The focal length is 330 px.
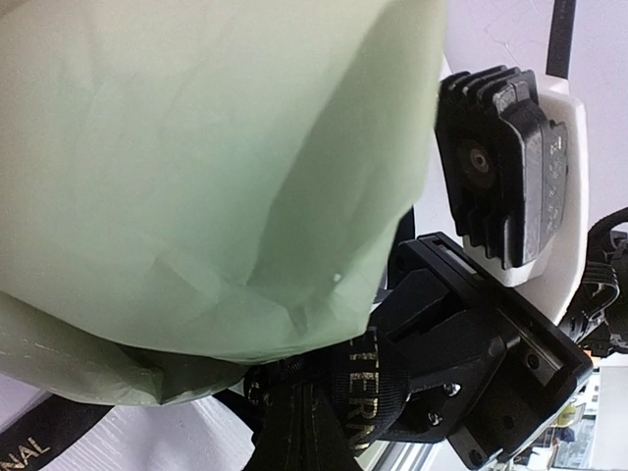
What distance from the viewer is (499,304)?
0.355ft

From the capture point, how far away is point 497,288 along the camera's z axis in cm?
11.3

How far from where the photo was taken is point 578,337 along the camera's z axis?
122mm

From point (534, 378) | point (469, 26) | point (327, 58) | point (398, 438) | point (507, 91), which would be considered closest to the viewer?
point (327, 58)

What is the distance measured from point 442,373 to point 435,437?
4.6 centimetres

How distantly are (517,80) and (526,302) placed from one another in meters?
0.08

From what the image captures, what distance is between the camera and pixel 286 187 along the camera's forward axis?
4.7 cm

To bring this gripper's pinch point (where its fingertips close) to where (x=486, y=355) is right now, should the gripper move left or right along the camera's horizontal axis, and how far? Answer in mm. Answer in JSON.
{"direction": "right", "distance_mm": 57}

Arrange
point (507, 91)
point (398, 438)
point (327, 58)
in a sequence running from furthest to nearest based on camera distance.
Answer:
point (398, 438) → point (507, 91) → point (327, 58)

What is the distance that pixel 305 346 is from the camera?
0.230ft

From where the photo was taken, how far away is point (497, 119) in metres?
0.07

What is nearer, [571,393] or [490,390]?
[571,393]

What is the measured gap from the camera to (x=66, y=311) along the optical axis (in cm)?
4.5

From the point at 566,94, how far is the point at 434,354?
0.281 ft

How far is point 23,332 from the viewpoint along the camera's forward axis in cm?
6.1

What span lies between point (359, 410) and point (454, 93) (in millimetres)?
93

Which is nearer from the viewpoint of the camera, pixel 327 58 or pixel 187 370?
pixel 327 58

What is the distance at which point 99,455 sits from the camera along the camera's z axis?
0.367 ft

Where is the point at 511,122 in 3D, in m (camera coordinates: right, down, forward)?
(0.046, -0.024, 0.062)

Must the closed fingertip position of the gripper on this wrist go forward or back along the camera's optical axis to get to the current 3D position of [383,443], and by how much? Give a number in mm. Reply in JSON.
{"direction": "forward", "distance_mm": 178}

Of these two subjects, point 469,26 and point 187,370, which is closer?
point 187,370

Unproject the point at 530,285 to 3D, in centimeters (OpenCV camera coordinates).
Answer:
(8.3, 2.1, 10.3)

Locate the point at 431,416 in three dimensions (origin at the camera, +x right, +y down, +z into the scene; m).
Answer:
(0.048, 0.071, 0.107)

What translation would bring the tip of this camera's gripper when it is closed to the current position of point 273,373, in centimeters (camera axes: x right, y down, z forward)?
(-1.1, -0.2, 1.4)

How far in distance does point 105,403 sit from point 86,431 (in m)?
0.07

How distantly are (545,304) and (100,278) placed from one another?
0.13m

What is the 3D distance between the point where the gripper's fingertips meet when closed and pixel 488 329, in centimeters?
6.3
